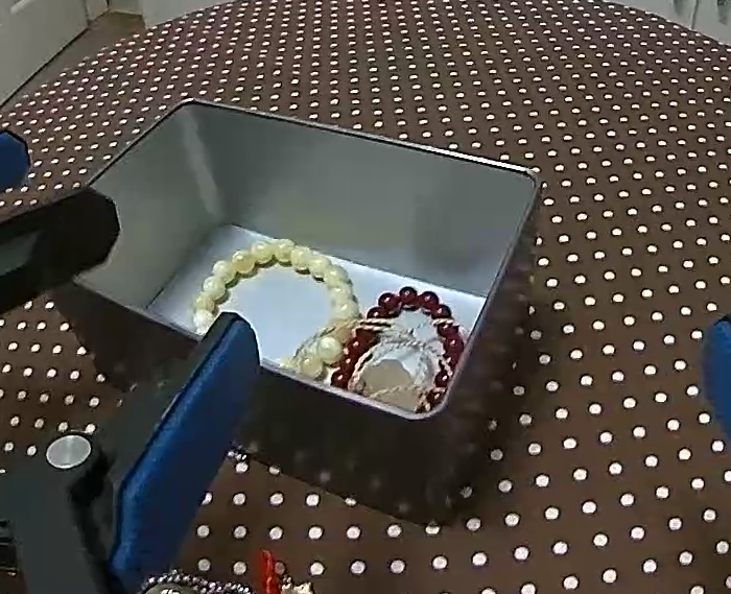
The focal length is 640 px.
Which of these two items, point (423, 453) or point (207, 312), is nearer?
point (423, 453)

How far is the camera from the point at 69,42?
2.063 meters

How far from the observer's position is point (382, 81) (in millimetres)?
357

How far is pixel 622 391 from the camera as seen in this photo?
20.9 cm

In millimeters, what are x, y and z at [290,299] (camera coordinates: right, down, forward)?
(-29, 1, 252)

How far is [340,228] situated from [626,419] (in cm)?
12.6

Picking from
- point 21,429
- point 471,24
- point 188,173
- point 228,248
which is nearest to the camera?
point 21,429

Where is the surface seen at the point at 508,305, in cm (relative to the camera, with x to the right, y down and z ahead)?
(4.0, 0.3, 18.0)

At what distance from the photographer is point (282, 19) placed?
1.395 ft

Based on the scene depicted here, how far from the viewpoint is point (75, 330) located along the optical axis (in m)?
0.208

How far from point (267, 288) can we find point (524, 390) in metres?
0.106

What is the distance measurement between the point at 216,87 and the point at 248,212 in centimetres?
14.3

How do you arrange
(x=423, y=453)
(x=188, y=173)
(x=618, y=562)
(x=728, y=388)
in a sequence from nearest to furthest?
(x=728, y=388), (x=423, y=453), (x=618, y=562), (x=188, y=173)

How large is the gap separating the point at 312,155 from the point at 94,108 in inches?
8.68

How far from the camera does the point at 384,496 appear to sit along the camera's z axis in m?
0.182

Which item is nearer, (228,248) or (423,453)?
(423,453)

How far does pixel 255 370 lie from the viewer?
0.391 feet

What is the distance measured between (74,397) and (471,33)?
1.049 ft

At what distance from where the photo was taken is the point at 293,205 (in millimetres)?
251

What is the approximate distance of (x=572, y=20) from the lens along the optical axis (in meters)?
0.393

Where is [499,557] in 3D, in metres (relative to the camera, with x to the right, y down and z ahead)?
(0.036, 0.079, 0.179)

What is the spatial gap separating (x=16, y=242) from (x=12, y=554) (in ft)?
0.203

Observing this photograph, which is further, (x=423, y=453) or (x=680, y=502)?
(x=680, y=502)
